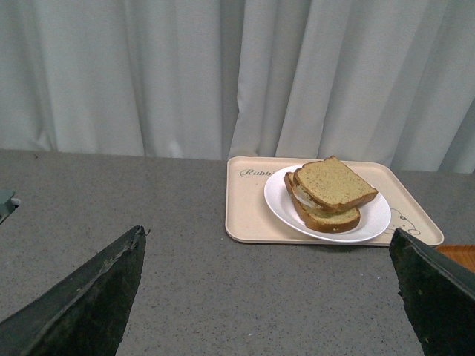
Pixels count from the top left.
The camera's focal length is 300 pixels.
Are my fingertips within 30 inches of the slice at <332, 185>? Yes.
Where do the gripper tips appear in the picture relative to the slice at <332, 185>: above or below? Below.
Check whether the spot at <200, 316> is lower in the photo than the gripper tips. Yes.
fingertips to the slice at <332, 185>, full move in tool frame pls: 6.0 inches to the right; 7.6 inches down; 14.1 inches forward.
